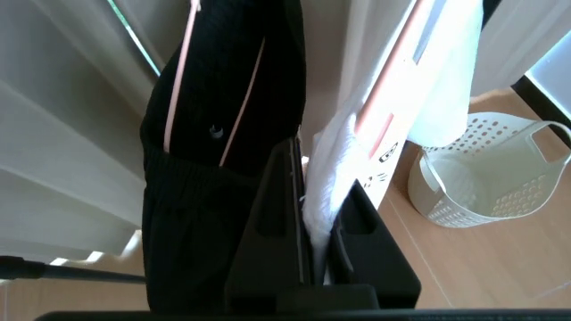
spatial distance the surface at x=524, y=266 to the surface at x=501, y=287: 0.127 meters
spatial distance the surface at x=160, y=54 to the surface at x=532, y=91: 1.606 meters
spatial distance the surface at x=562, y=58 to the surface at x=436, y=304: 1.119 meters
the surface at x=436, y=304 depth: 1.062 meters
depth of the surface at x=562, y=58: 1.175 meters
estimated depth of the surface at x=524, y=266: 1.085 meters
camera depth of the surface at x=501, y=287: 1.061 meters
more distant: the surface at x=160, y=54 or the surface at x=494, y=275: The surface at x=494, y=275
